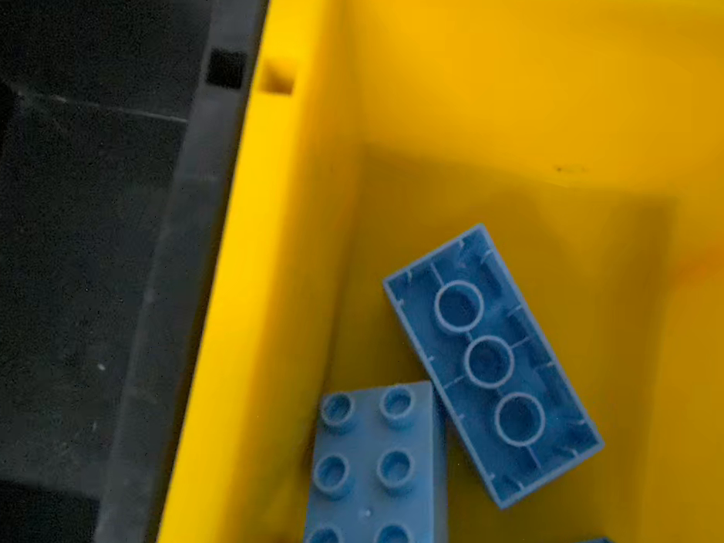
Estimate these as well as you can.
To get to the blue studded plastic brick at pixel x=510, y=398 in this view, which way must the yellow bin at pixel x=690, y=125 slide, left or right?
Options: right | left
left
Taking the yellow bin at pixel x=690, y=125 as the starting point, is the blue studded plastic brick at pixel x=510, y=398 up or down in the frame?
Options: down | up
down
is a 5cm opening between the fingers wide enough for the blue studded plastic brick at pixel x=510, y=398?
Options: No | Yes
Yes
